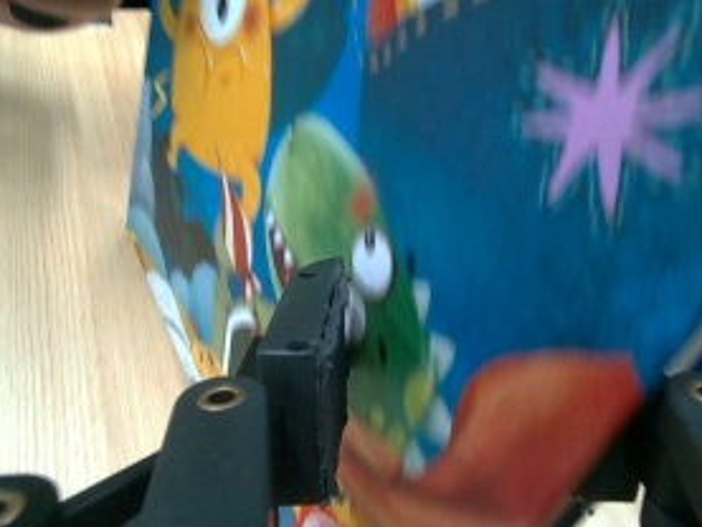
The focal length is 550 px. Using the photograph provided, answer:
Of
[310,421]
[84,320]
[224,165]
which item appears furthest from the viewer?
[84,320]

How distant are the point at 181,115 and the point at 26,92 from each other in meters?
0.221

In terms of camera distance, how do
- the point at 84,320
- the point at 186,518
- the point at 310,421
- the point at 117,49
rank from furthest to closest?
1. the point at 117,49
2. the point at 84,320
3. the point at 310,421
4. the point at 186,518

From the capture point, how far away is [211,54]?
0.171 m

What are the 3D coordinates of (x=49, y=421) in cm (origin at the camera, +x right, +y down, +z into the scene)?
(-9.9, 5.2, 18.7)

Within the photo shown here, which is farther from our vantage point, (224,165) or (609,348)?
(224,165)

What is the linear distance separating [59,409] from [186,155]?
95 mm

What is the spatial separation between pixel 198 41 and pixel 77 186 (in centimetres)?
14.3

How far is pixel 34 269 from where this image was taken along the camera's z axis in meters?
0.239

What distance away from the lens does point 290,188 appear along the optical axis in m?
0.142

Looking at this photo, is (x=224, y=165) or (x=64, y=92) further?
(x=64, y=92)

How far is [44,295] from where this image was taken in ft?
0.752

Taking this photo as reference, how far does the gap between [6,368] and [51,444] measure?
3.9 cm

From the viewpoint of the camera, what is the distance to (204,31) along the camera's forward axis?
174mm

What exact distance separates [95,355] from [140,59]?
27.5 cm

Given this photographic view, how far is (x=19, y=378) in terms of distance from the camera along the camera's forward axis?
19.9 centimetres

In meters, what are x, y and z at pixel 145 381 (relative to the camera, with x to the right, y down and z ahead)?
(-0.073, 0.042, 0.203)

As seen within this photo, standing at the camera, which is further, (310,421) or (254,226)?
(254,226)

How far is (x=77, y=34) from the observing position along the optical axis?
428mm

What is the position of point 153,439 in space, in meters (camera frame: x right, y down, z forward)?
(-0.065, 0.058, 0.186)

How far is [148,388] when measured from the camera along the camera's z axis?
0.657ft

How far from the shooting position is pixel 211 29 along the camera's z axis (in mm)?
170

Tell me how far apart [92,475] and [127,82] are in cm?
28.3
